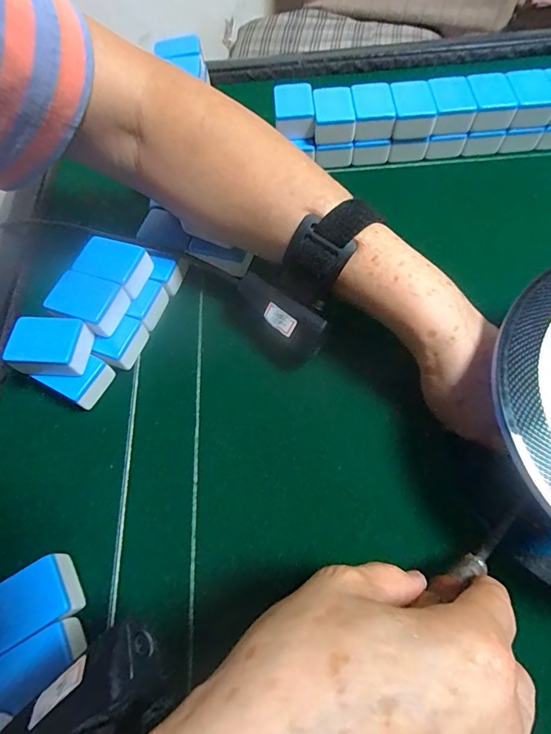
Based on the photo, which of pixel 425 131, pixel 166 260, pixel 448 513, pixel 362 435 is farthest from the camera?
pixel 425 131

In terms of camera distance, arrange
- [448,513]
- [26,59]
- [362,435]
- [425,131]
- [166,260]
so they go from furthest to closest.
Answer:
[425,131], [166,260], [362,435], [448,513], [26,59]

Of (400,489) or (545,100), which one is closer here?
(400,489)

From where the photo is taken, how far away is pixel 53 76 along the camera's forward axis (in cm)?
21.6

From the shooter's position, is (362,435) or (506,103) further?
(506,103)

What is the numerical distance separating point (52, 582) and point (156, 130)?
0.897ft

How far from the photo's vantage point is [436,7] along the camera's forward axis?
0.772 m

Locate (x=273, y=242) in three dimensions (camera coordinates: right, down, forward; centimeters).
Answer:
(-0.1, -7.9, 26.0)

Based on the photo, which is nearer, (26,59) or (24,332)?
(26,59)

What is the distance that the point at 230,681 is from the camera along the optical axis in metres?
0.122

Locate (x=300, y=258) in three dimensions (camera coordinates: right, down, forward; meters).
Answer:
(0.015, -0.066, 0.249)

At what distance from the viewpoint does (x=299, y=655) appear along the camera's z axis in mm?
125

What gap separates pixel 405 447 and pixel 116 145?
27.3 centimetres

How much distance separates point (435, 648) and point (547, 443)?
0.119 m

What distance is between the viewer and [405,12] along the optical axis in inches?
31.09

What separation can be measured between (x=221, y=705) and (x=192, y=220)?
10.44 inches

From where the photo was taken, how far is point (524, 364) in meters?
0.217

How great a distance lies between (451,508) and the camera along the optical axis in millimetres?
257

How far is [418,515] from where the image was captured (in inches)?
10.16

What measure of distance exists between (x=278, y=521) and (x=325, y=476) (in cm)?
4.3

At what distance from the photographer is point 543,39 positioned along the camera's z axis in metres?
0.429

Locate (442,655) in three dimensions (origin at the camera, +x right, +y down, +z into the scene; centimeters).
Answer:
(5.1, 8.8, 12.5)

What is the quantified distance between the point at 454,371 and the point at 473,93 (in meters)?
0.266
